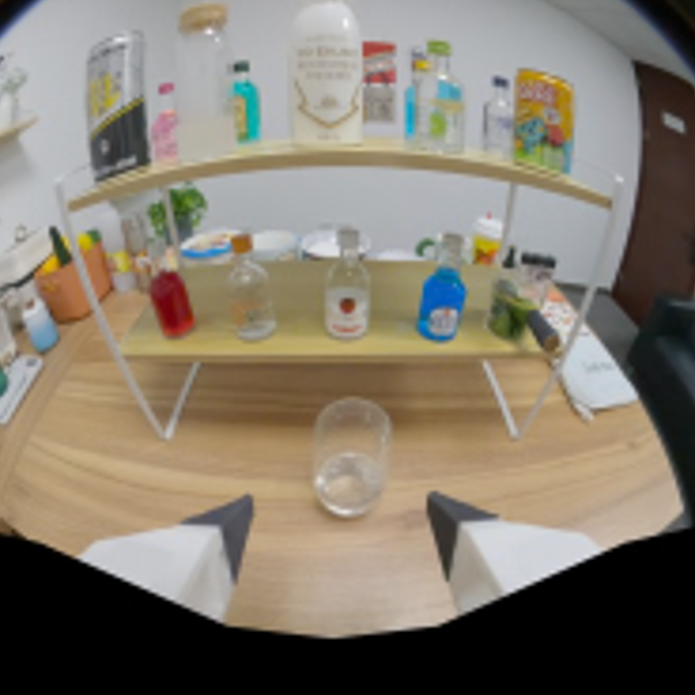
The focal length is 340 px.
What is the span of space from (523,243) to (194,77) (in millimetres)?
2478

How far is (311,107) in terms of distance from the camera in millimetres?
174

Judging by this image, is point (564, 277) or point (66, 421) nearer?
point (66, 421)

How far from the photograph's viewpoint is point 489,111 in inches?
9.94

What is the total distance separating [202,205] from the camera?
1.30 metres

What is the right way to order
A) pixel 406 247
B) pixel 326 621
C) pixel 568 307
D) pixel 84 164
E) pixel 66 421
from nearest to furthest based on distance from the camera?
1. pixel 326 621
2. pixel 66 421
3. pixel 568 307
4. pixel 84 164
5. pixel 406 247

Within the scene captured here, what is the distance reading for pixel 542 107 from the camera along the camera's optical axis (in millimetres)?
164

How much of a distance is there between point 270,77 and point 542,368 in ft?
6.51

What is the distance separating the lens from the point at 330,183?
1.86 metres

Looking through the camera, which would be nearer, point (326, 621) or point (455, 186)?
point (326, 621)

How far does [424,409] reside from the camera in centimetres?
44.3

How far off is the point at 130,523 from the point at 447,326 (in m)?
0.42

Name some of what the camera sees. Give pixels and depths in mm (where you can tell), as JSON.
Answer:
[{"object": "clear drinking glass", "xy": [349, 455]}, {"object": "red label", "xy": [345, 288], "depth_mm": 270}, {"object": "large white-labelled jar", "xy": [326, 62], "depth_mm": 152}, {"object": "wooden desk", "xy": [137, 455], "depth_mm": 363}, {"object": "clear bottle", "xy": [251, 292]}]

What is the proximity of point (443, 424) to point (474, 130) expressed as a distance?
198.6cm

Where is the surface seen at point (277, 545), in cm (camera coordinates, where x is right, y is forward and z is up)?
(-7.1, 29.5, -20.8)

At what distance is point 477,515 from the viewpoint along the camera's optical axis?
0.317 ft

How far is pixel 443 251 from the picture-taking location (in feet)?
0.86

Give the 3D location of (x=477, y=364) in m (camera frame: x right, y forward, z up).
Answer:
(0.216, 0.518, -0.029)
